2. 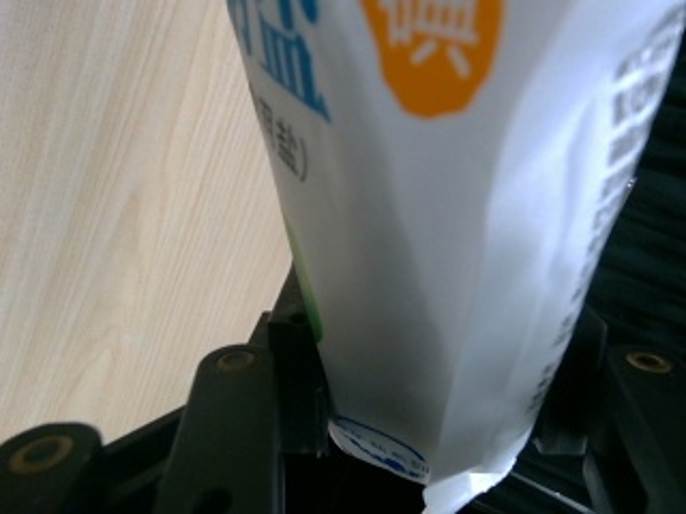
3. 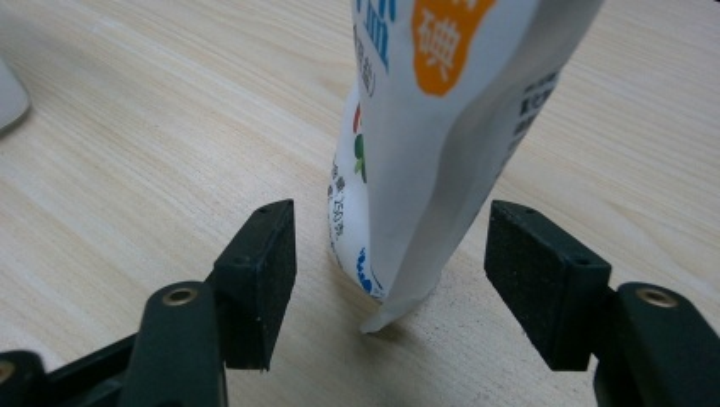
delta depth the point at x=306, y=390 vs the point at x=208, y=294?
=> By about 2.1 in.
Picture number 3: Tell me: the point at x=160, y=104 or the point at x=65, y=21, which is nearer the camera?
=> That's the point at x=160, y=104.
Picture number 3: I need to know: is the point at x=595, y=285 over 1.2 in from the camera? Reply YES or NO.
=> YES
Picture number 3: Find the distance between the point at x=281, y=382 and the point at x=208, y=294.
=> Approximately 2.7 in.
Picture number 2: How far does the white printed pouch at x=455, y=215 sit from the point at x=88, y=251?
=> About 8.0 in, straight-line.
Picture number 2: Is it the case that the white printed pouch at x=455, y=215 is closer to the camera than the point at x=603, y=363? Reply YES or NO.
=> YES
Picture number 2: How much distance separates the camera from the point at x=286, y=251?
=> The depth is 17.4 in.
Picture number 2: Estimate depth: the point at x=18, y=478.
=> Estimated at 2.2 in.
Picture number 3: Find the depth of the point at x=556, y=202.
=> 6.8 in from the camera.
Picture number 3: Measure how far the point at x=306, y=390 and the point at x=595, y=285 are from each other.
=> 3.5 in
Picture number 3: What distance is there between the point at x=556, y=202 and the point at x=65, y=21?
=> Looks like 11.1 in.
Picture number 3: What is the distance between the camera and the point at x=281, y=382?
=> Estimated at 4.6 in.
